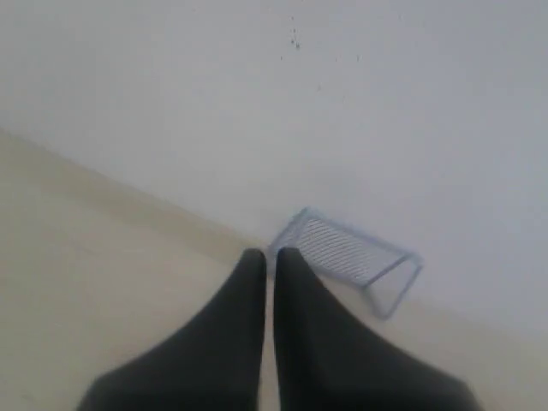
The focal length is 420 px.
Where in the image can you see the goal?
[352,256]

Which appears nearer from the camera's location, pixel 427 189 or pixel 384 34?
pixel 384 34

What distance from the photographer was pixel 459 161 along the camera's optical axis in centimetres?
70.8

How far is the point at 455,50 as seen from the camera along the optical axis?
0.640m

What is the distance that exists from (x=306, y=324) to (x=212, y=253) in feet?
1.833

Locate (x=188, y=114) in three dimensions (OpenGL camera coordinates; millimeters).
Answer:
(-127, 109, -639)

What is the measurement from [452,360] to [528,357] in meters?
0.243

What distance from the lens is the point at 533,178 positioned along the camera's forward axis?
2.385 feet

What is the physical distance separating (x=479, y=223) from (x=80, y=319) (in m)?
0.656

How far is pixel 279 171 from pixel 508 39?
0.397 meters

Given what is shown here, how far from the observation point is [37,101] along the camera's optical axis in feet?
2.021

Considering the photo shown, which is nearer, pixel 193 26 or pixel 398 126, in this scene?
pixel 193 26

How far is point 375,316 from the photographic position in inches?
26.33

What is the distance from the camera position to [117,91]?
61.8cm

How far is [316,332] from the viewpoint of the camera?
2.86 inches

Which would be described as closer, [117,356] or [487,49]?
[117,356]

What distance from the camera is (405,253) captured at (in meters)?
0.664

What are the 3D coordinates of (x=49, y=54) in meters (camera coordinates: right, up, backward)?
(-0.310, 0.184, -0.592)
